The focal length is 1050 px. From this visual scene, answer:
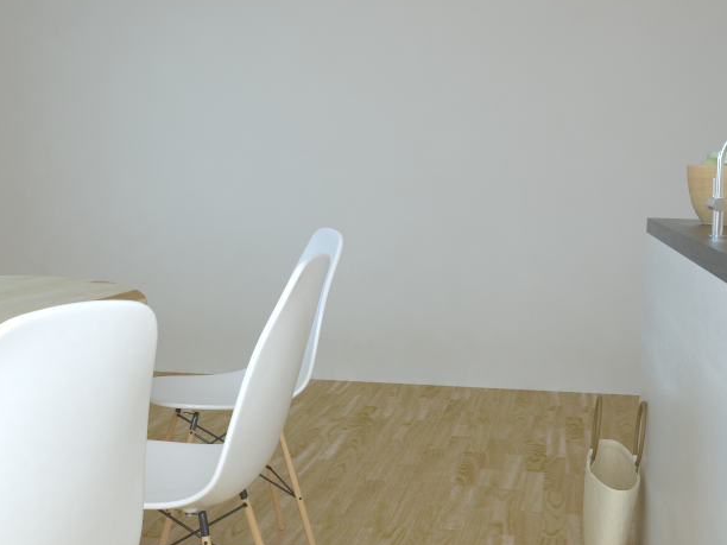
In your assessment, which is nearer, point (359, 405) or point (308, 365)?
point (308, 365)

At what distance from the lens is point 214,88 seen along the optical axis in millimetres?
5357

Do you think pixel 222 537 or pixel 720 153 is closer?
pixel 720 153

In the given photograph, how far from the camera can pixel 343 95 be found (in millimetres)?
5235

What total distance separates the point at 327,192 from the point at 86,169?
1.27 m

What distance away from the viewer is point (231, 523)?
10.4 feet

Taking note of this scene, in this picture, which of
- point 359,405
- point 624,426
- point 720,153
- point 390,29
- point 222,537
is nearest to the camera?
point 720,153

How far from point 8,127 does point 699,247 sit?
4.57 meters

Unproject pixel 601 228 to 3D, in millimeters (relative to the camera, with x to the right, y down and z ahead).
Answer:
(1160, -214, 5055)

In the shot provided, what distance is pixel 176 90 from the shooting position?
540cm

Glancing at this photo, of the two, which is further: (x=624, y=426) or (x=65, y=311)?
(x=624, y=426)

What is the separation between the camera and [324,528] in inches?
123

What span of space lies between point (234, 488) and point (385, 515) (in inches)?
56.3

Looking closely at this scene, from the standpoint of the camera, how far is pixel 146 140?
5447 millimetres

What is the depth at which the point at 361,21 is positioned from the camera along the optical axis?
5187 millimetres

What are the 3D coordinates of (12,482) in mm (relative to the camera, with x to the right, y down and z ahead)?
(-378, 227, 1166)

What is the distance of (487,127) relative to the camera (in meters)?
5.11

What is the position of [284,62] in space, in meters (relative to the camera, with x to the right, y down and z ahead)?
(-0.39, -1.05, 5.28)

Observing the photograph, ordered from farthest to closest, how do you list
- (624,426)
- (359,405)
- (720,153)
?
(359,405) → (624,426) → (720,153)

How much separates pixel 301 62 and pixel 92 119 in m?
1.13

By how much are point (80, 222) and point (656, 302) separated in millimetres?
3765

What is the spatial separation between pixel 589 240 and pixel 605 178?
1.01ft

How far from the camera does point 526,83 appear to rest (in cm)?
506
